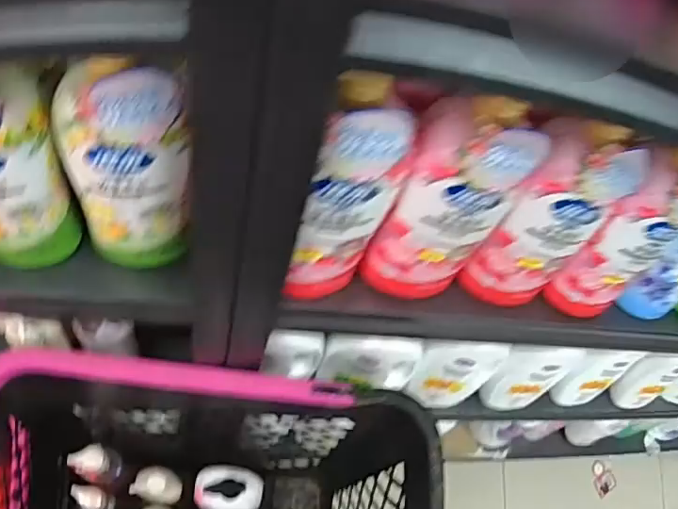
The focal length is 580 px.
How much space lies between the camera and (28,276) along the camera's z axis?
521mm

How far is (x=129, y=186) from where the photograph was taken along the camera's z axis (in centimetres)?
41.1

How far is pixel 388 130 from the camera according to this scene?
0.370 meters

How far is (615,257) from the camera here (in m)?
0.523

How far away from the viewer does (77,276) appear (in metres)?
0.534

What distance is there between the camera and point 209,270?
465 millimetres

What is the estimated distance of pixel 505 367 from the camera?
795 millimetres

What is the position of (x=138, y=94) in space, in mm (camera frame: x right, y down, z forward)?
(-121, -103, 340)

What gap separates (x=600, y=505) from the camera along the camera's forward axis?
52.40 inches

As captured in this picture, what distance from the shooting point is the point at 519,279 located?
55.4 centimetres
